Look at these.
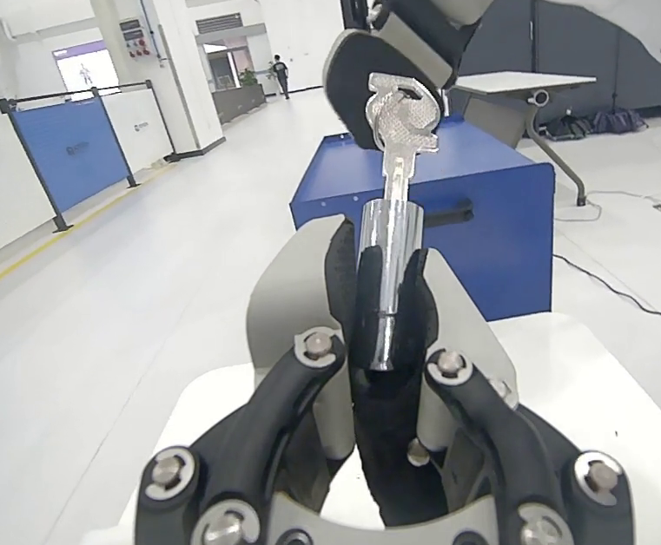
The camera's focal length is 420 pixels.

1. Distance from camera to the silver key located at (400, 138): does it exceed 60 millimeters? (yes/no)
Yes
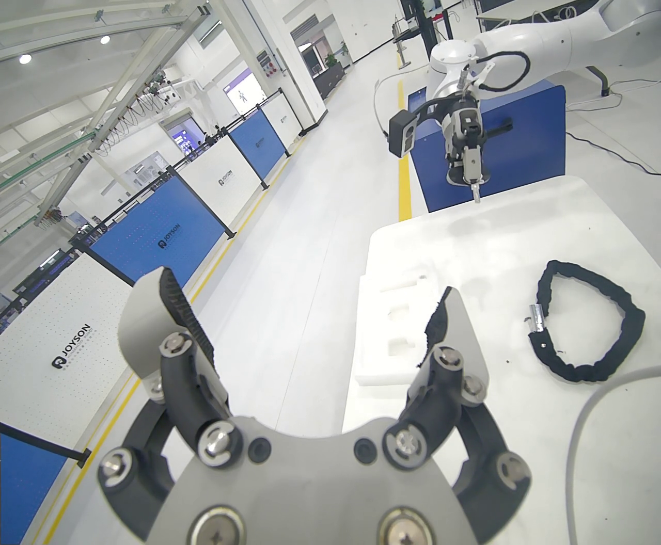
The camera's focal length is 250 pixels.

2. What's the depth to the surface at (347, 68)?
6745 millimeters
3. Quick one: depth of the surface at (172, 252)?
2894 millimeters
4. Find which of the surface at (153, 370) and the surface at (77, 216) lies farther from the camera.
The surface at (77, 216)
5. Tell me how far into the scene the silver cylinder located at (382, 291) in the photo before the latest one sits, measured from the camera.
112 millimeters
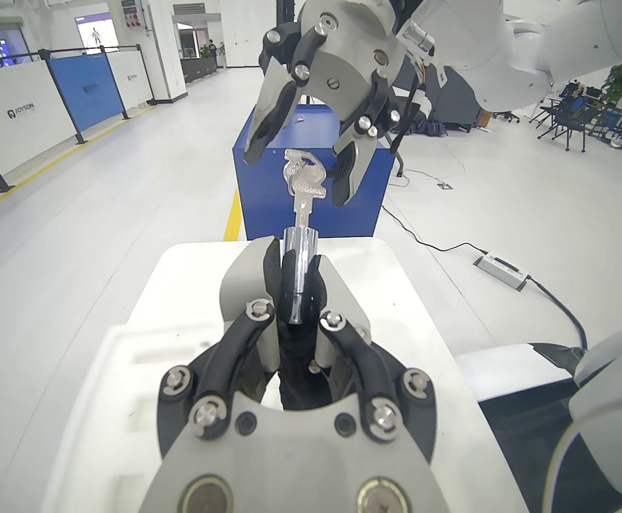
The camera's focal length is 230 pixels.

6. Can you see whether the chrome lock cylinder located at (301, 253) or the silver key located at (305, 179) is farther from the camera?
The silver key
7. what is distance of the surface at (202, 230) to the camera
1677 millimeters
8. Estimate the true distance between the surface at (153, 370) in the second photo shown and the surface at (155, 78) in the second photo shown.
8070 millimeters
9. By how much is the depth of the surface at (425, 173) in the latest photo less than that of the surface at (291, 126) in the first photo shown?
3781 millimeters
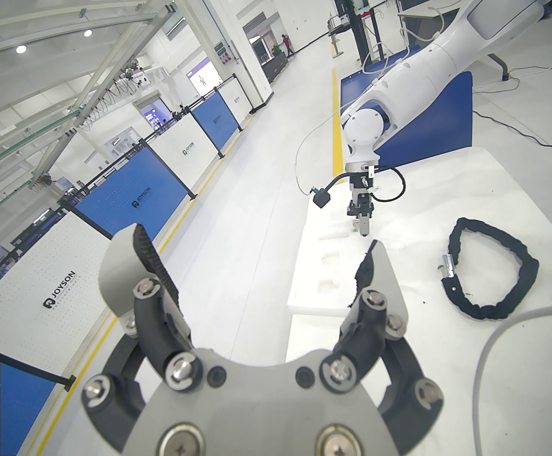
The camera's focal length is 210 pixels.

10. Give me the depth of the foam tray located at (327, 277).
555 millimeters
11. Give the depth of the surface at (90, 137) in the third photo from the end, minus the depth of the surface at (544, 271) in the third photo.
3904 millimeters
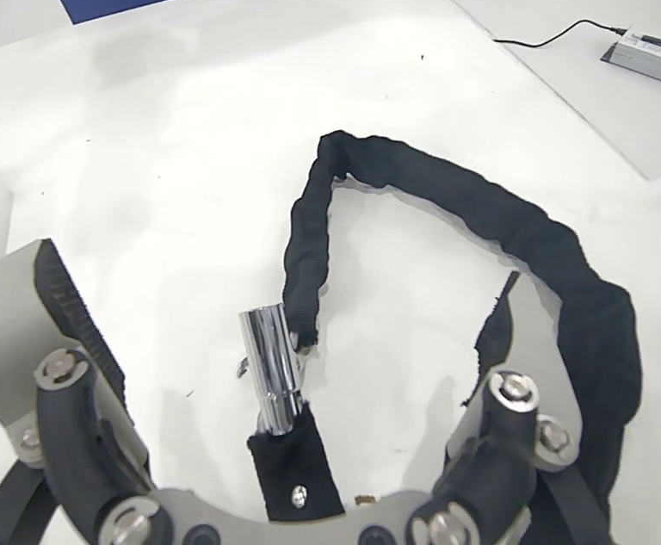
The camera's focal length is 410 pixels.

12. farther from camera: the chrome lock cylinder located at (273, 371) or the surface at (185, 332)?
The surface at (185, 332)
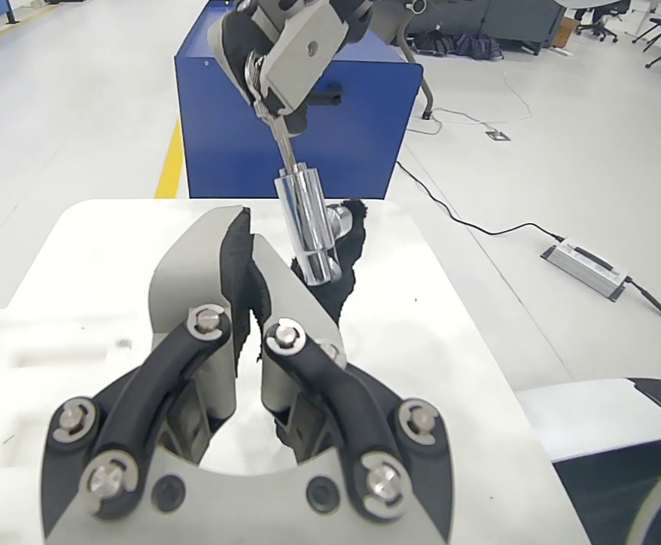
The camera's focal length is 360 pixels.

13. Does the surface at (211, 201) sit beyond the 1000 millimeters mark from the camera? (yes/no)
No
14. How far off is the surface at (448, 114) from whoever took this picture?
2747 millimeters
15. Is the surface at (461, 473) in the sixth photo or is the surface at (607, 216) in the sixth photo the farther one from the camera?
The surface at (607, 216) in the sixth photo
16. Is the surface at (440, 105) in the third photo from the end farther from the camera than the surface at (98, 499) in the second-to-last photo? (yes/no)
Yes
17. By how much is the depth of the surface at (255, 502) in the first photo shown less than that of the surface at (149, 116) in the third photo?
4194 millimeters
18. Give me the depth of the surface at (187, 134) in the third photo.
3397 millimeters
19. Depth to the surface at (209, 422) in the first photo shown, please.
575 millimeters
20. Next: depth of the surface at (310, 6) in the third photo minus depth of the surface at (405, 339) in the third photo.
-309 millimeters
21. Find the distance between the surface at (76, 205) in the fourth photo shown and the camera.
2199 millimeters
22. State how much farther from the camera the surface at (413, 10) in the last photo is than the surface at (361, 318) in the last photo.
1562 millimeters
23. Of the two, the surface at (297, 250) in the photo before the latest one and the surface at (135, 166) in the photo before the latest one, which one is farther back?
The surface at (135, 166) in the photo before the latest one
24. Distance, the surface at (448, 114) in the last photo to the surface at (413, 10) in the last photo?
862 millimeters
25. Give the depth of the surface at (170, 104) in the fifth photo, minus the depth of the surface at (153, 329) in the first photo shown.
-1761 millimeters
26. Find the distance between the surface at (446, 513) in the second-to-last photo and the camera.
64 millimeters
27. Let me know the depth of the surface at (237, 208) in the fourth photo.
2554 millimeters
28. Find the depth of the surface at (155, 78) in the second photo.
5456 millimeters
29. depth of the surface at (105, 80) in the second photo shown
4956 millimeters
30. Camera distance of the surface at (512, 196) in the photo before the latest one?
214 millimeters
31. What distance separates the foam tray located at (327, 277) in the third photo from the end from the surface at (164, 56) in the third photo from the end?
8232 millimeters
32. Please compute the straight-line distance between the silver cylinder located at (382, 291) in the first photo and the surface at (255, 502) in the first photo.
60 millimeters
